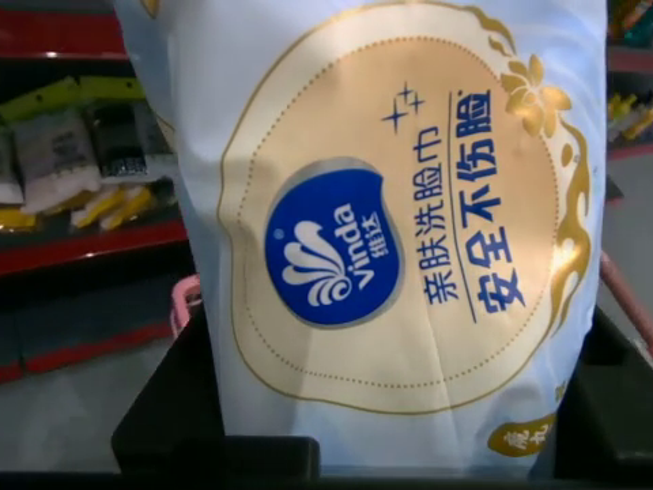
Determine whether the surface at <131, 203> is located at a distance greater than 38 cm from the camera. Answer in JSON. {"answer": true}
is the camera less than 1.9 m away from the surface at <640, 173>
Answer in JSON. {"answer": false}
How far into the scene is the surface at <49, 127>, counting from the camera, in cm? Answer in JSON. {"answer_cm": 78.5}
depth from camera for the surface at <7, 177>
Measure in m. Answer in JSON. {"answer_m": 0.745}
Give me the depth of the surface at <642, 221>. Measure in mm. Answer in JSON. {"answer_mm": 2357}
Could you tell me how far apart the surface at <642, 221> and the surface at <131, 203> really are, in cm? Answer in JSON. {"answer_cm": 261.5}
